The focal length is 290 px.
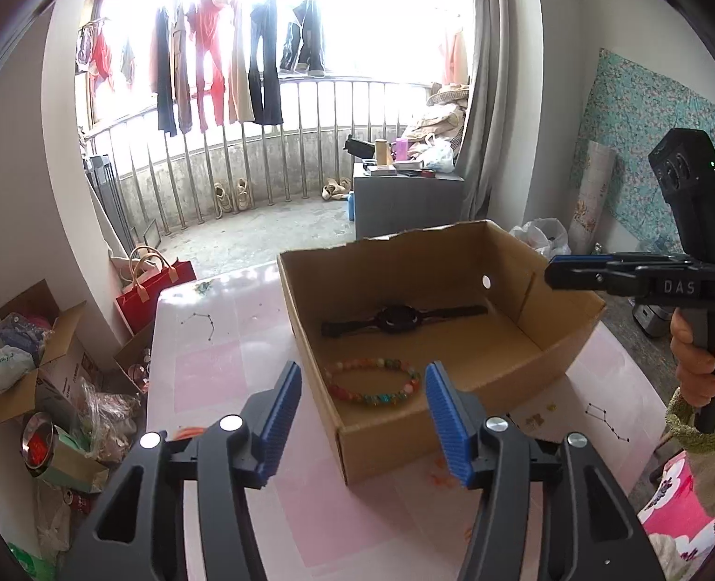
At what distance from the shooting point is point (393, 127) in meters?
2.08

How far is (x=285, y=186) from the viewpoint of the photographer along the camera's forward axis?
2.08 metres

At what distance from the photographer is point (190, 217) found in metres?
1.84

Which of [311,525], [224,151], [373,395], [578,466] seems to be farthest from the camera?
[224,151]

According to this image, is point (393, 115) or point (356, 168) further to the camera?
point (393, 115)

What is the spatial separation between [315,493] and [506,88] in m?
1.66

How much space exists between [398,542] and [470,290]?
1.084 feet

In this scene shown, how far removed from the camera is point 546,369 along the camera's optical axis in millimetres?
206

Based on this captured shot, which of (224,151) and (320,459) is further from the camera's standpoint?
(224,151)

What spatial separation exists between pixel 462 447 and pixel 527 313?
31.4 cm

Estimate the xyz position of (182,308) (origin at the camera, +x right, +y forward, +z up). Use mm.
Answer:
(-280, 400, -27)

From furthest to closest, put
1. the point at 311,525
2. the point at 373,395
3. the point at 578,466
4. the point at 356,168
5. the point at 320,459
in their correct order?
the point at 356,168
the point at 373,395
the point at 320,459
the point at 311,525
the point at 578,466

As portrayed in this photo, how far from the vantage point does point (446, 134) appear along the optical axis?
4.875 ft

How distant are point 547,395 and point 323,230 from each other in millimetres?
1562

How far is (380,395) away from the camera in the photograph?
26.6cm

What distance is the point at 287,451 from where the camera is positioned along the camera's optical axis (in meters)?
0.23

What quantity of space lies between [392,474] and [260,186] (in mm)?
2160

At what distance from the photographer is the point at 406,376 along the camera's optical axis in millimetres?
291

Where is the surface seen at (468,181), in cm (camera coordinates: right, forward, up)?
(60.9, 142.8, 60.5)

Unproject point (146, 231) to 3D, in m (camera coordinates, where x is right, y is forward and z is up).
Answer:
(-1.355, 1.458, 0.393)

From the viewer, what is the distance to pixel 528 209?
1.26m

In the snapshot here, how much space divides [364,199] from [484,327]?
3.449 ft

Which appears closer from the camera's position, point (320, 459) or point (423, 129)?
point (320, 459)
